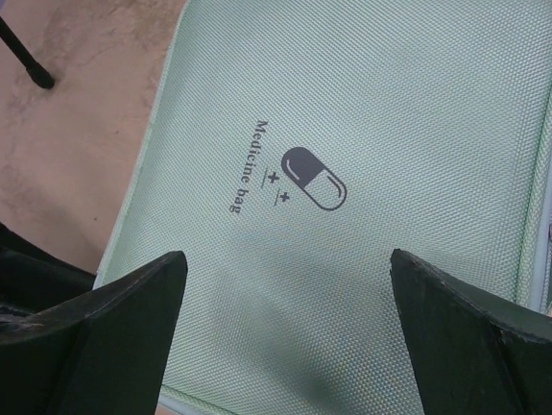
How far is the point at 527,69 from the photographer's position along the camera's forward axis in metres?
0.158

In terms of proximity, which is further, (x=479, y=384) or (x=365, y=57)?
(x=365, y=57)

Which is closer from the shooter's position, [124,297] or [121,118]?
[124,297]

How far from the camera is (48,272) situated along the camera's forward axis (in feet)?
0.787

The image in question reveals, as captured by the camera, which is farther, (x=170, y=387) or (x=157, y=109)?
(x=157, y=109)

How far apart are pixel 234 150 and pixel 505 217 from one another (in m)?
0.133

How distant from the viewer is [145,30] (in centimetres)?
39.4

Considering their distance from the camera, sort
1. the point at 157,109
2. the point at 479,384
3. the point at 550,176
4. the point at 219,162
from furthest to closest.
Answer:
the point at 157,109, the point at 219,162, the point at 550,176, the point at 479,384

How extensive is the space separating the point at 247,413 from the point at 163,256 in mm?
90

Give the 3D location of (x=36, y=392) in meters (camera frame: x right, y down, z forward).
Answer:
(-0.040, 0.031, 0.064)

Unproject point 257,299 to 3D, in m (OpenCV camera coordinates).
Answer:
(-0.009, 0.044, 0.181)

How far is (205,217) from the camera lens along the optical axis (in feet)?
0.668

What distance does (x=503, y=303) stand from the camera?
0.290 ft

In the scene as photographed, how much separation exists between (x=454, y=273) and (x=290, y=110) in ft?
0.367

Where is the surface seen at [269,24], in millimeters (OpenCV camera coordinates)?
(-4, -104, 216)

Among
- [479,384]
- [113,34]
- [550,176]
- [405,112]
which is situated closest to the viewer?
[479,384]

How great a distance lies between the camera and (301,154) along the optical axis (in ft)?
0.620

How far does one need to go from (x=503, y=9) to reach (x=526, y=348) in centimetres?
16.8

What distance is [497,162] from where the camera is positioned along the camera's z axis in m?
0.154

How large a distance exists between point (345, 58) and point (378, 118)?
40 mm

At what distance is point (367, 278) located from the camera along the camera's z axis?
16.4cm

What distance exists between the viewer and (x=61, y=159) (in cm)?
40.0

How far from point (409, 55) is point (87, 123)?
33.8 centimetres
